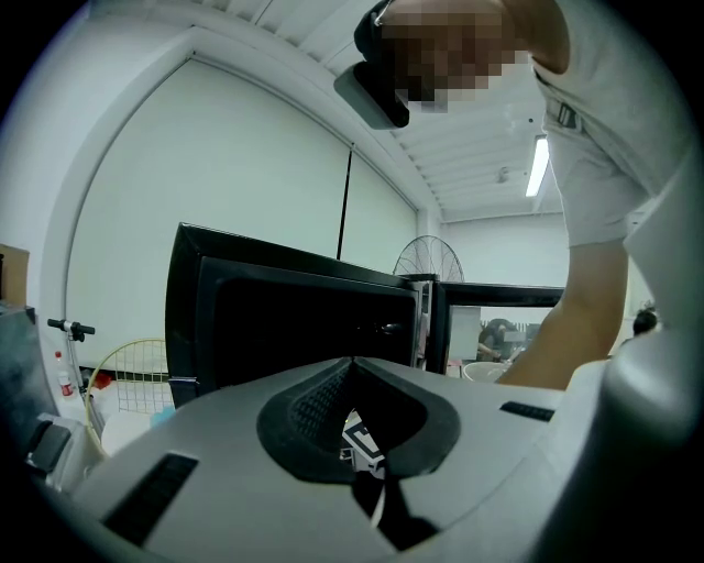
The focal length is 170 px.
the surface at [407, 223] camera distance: 2.53 m
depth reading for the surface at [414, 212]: 2.75 m
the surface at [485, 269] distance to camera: 2.78 m
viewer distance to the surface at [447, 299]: 0.26 m
